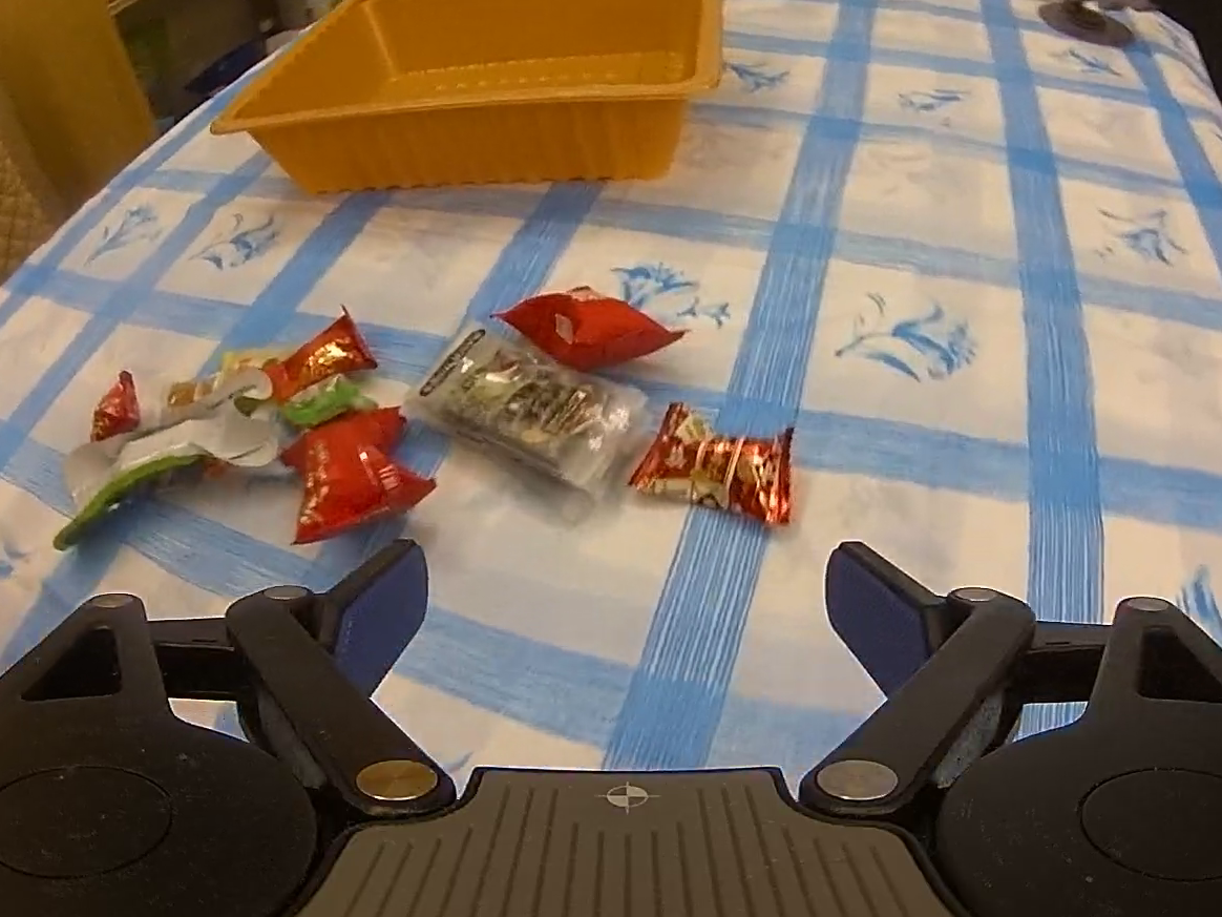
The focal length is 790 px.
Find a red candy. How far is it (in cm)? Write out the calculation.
Pixel: (584, 328)
Edges: (570, 365), (605, 295)
Size in the image = √((605 − 570)² + (365 − 295)²) = 78 px
Real size ≈ 3.1 cm
Depth = focal length × real size ÷ size in the image = 790 × 3.1 ÷ 78 = 31.4 cm
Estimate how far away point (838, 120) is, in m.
0.43
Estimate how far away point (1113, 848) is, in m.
0.04
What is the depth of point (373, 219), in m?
0.41
